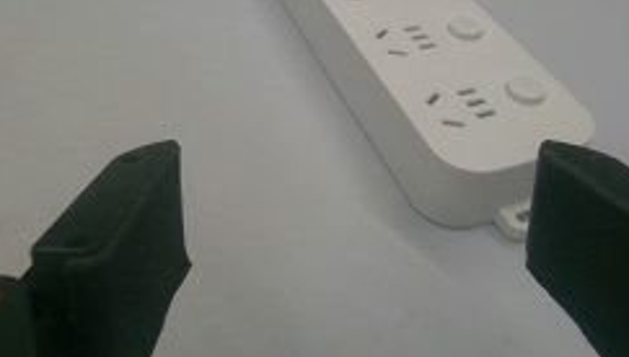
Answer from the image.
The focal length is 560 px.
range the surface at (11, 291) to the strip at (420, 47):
7 in.
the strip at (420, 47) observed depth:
9 in.
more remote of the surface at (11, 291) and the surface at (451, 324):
The surface at (451, 324).
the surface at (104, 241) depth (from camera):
3 in.
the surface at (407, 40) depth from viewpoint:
9 in.
